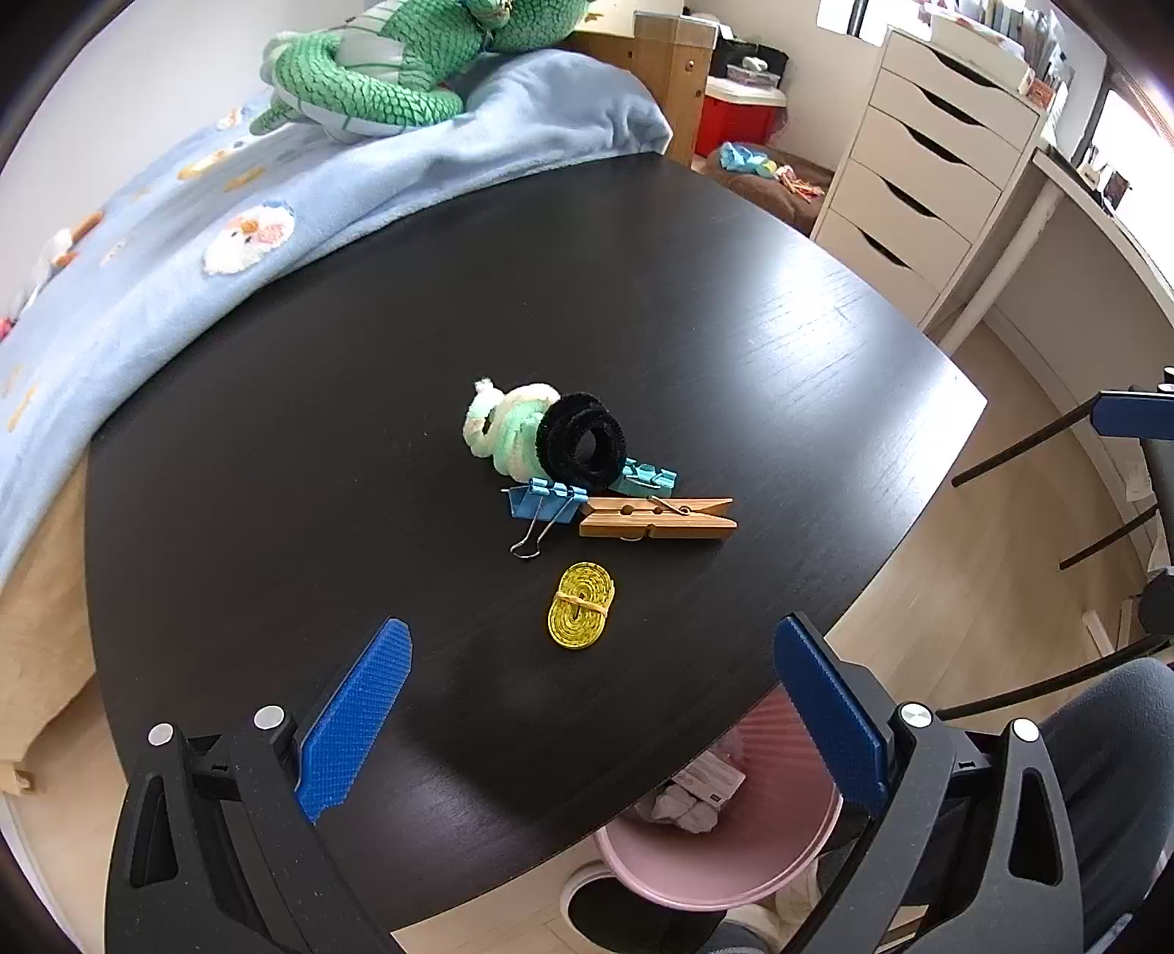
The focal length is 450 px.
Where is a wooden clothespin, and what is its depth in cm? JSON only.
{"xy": [674, 518], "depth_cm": 16.8}
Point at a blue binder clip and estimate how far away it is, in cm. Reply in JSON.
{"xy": [637, 478], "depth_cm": 17.7}
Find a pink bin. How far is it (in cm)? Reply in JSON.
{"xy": [780, 816], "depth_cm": 32.4}
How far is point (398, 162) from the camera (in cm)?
25.3
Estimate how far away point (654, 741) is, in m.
0.14
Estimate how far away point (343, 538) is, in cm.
17.0
